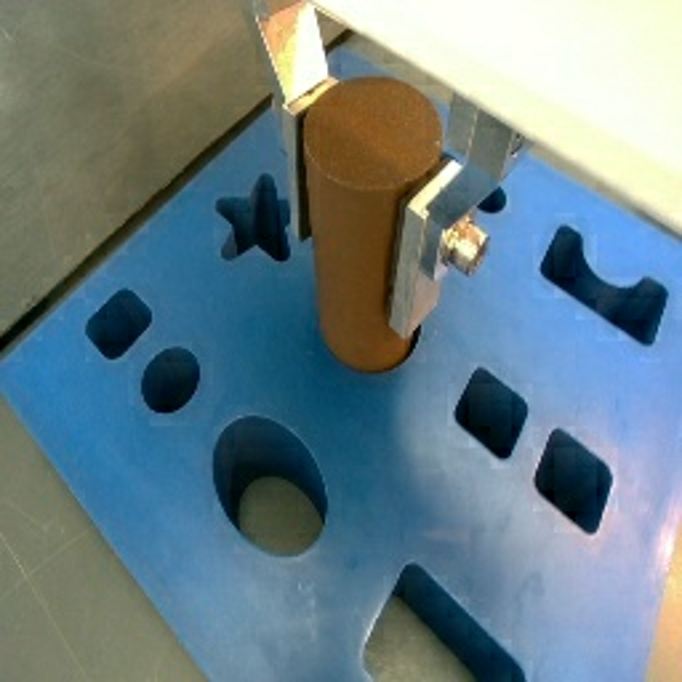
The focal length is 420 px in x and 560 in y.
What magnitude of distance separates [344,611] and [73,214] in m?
0.238

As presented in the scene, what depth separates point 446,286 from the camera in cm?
18.5

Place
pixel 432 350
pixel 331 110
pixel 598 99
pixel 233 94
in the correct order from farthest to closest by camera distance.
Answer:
pixel 233 94, pixel 432 350, pixel 331 110, pixel 598 99

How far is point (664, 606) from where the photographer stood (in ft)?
0.565

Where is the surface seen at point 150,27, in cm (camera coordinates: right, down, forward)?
(-12.0, -15.6, 27.2)

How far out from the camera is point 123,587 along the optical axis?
180 mm

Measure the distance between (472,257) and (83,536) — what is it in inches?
7.47

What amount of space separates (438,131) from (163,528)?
0.428ft

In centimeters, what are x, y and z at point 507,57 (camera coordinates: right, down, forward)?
(3.0, -3.7, 7.0)

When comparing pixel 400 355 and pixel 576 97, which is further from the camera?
pixel 400 355

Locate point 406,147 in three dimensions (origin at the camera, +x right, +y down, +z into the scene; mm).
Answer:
(21, -42, 119)

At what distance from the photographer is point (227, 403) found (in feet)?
0.528

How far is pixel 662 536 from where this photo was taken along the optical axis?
0.141 metres

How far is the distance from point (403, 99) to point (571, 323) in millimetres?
106

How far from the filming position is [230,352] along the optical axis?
170 mm

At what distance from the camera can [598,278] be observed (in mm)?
189

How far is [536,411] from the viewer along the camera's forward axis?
6.30 inches

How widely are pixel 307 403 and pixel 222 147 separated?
0.688ft

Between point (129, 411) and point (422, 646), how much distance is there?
0.136 meters

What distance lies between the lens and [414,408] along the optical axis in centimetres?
16.1

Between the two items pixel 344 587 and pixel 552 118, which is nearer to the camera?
pixel 552 118

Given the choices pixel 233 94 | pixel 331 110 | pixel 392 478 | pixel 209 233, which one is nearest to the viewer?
pixel 331 110

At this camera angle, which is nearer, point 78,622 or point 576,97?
point 576,97
